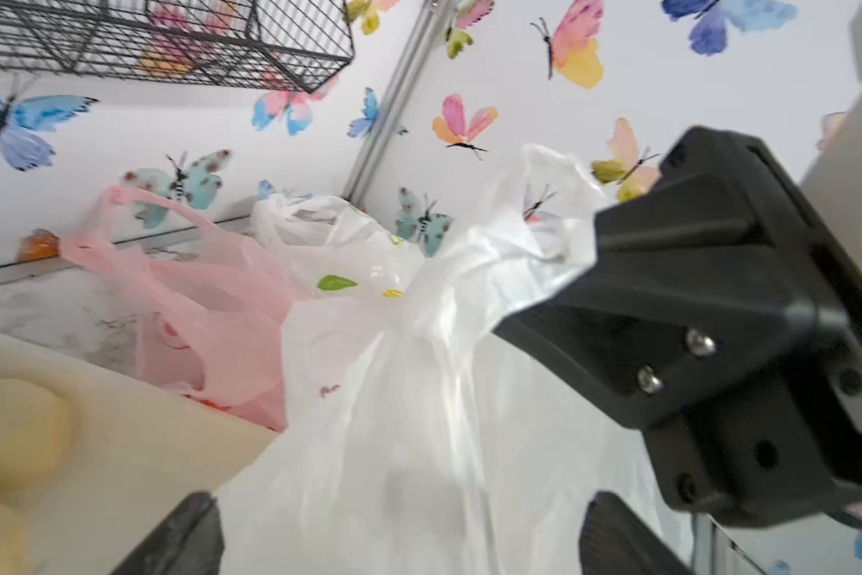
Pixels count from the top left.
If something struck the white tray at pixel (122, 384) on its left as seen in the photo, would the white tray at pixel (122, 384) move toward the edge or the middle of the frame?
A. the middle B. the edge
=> A. the middle
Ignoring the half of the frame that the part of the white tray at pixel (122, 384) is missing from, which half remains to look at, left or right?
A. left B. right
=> A. left
